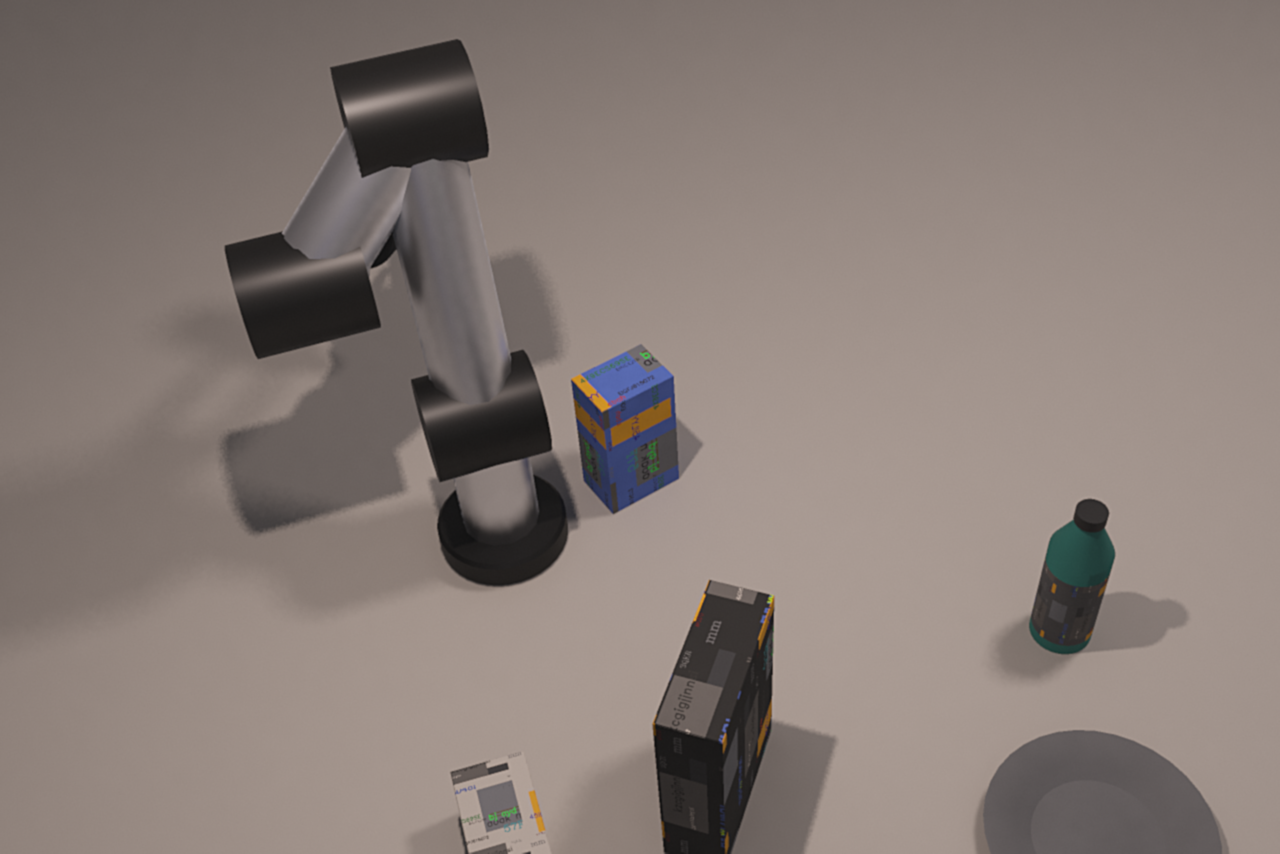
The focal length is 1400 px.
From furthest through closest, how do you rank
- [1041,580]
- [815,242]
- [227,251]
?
[815,242] → [1041,580] → [227,251]

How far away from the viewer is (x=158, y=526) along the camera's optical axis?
158.3cm

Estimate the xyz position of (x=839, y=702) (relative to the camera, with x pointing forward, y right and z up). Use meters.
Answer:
(1.375, 0.196, -0.270)

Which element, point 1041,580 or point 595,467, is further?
point 595,467

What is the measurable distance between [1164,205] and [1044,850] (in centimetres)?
98.6

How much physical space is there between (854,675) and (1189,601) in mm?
358

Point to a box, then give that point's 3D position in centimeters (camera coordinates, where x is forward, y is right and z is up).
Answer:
(626,427), at (147.8, -1.4, -0.1)

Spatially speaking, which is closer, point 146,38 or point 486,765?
point 486,765

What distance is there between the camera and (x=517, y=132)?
208.5cm

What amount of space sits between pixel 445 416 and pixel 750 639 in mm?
382

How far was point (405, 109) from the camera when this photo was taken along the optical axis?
47.44 inches

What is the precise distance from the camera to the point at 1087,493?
1542 millimetres

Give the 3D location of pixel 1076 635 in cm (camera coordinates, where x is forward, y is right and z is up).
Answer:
(137.6, 42.9, -20.5)

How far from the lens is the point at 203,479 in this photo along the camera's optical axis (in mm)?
1629

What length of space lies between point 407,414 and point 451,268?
0.43m

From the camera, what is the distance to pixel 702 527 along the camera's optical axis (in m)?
1.54

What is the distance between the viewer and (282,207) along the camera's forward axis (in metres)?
1.99

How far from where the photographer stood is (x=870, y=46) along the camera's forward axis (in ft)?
7.20
